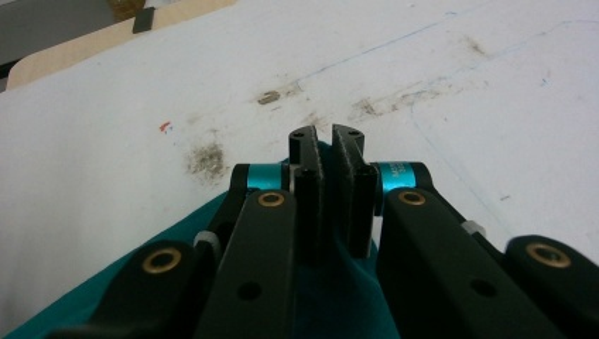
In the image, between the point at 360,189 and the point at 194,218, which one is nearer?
the point at 360,189

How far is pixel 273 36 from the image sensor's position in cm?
26.5

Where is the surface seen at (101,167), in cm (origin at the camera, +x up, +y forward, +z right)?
(0.2, 21.3, -13.8)

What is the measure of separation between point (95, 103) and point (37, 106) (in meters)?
0.058

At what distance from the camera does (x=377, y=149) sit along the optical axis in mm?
188

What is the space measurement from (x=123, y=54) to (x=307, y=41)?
173mm

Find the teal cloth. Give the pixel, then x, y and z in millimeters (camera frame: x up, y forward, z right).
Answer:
[332,297], at (-48, 115, 13)

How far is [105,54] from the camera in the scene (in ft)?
0.949

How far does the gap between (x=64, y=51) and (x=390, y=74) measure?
0.349m

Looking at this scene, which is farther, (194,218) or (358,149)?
(194,218)

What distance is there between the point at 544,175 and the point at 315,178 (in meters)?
0.152

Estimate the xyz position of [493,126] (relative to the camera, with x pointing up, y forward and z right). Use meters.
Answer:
(0.027, 0.185, 0.119)

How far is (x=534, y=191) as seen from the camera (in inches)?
6.35

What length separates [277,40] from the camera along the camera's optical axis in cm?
26.1

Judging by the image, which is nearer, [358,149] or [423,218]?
[423,218]

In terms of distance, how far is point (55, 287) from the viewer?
0.171 m

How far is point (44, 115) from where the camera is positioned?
254 mm

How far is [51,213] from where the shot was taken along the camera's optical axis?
0.198 m
